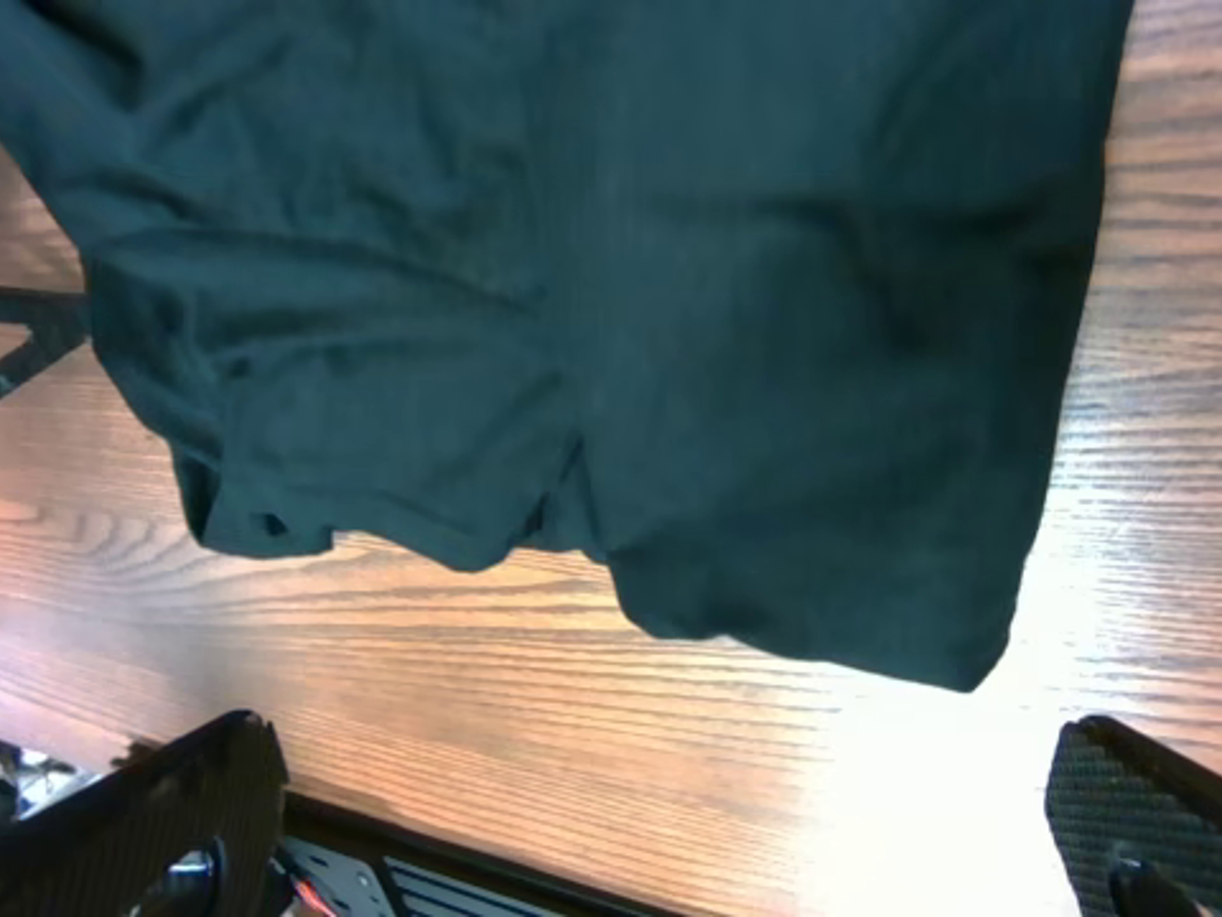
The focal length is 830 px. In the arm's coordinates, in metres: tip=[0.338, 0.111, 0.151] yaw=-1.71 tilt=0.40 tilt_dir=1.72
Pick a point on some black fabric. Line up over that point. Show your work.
Black fabric: at (596, 276)
Spot straight below the gripper: (875, 332)
Offset right in the image ≈ -0.077 m
Offset up in the image ≈ 0.003 m
Image right, in the arm's axes = (cos(yaw), sin(yaw)) = (cos(-1.71), sin(-1.71)) = (-0.139, -0.990)
Image up, in the arm's axes = (-sin(yaw), cos(yaw)) = (0.990, -0.139)
Move = offset right * image right + offset up * image up = -0.077 * (-0.139, -0.990) + 0.003 * (0.990, -0.139) = (0.014, 0.076) m
New position = tip + move = (0.338, 0.111) + (0.014, 0.076) = (0.352, 0.187) m
Length of the move = sqrt(0.014^2 + 0.076^2) = 0.077 m
Lined up to begin with (within 0.02 m)? 0.077 >= 0.02, so no
